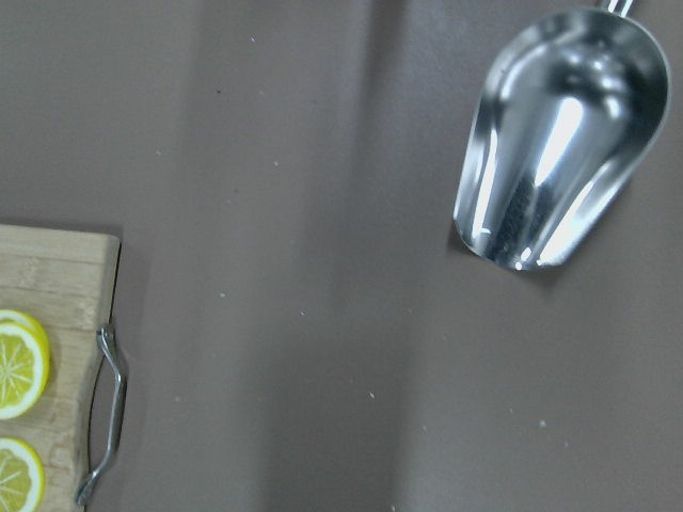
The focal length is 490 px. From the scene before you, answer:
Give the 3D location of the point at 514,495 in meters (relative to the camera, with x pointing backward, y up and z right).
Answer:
(-0.296, -0.145, 0.104)

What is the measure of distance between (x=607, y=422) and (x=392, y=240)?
0.554 feet

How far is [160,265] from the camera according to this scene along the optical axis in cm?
34.1

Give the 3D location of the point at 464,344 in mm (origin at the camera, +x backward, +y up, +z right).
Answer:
(-308, -56, 77)

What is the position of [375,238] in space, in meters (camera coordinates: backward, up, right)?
(-0.321, 0.010, 0.022)

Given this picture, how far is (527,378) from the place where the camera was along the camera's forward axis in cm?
30.1

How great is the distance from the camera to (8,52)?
0.372m

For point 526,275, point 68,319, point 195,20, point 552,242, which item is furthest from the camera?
point 195,20

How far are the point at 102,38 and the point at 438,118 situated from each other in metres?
0.252

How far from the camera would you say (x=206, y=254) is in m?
0.336

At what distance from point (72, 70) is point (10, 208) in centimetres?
11.1

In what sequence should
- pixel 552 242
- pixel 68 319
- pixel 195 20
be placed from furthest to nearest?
pixel 195 20, pixel 68 319, pixel 552 242

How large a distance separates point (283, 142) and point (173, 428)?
206 millimetres

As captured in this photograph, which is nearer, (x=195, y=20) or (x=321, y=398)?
(x=321, y=398)

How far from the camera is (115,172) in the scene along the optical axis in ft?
1.152

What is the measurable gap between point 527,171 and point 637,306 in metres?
0.106

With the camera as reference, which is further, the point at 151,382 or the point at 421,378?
the point at 151,382

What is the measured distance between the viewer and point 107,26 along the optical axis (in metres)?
0.362

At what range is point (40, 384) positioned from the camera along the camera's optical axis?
0.310 m

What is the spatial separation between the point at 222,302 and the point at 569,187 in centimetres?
22.8

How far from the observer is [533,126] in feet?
0.934

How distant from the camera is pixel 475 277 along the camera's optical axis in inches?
12.21
